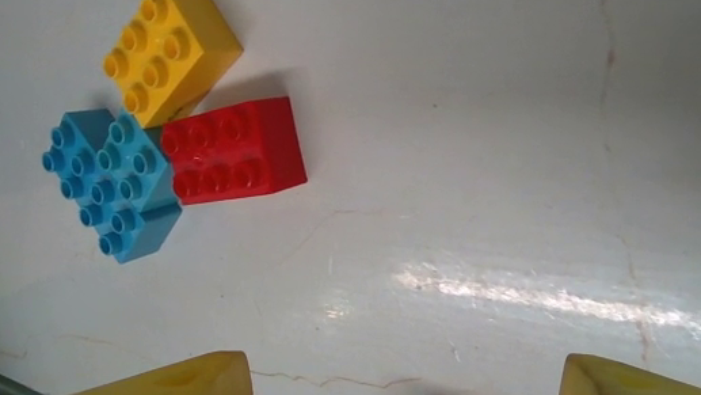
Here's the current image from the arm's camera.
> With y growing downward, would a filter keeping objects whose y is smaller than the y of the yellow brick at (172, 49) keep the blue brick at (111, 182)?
No.
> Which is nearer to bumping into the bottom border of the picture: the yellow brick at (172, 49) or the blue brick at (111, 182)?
The blue brick.
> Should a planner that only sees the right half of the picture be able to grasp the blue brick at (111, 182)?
No.
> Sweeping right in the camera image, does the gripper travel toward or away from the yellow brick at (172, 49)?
Away from.
